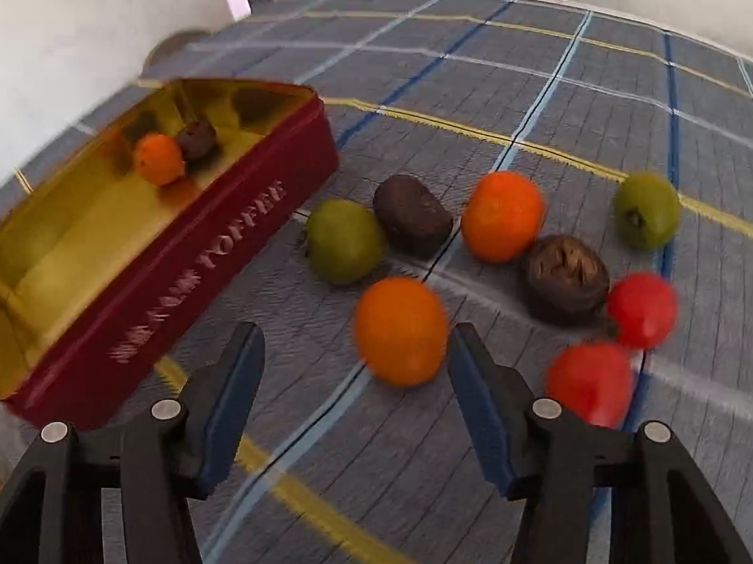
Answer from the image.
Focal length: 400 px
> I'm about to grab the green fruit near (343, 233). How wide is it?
Probably around 3.3 centimeters.
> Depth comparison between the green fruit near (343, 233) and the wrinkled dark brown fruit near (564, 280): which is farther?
Looks like the green fruit.
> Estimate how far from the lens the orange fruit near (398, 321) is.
Depth: 13.2 centimeters.
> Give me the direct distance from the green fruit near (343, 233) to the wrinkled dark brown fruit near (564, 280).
About 9.0 centimeters apart.
